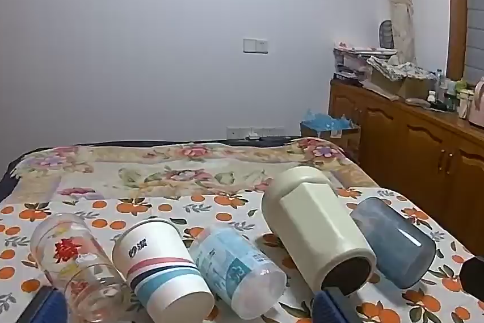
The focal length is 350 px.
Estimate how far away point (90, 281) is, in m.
0.267
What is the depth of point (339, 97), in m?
2.191
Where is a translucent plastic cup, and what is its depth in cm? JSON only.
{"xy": [239, 273], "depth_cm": 27.9}
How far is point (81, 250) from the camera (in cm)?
28.5
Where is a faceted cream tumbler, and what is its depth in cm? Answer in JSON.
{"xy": [316, 236], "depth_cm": 30.5}
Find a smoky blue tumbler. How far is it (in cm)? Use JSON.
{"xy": [395, 242], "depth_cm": 32.7}
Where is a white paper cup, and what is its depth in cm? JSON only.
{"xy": [165, 279], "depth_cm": 26.5}
